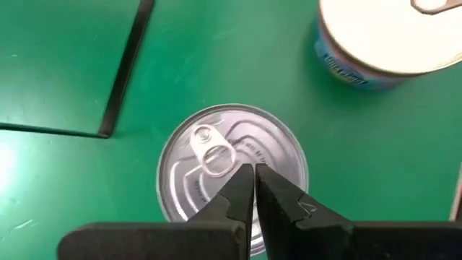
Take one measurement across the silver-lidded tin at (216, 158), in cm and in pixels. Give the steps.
Actual size ≈ 8.1 cm
Opposite edges: (157, 173), (296, 139)
Apparent size = √((296 − 157)² + (173 − 139)²) = 143 px
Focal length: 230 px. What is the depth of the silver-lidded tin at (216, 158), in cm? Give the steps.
Depth = focal length × actual size ÷ apparent size = 230 × 8.1 ÷ 143 = 13.0 cm
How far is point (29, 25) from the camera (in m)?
0.197
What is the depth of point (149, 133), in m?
0.175
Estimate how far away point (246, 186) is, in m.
0.080
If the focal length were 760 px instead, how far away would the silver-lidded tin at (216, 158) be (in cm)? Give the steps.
Depth = focal length × actual size ÷ apparent size = 760 × 8.1 ÷ 143 = 43.0 cm
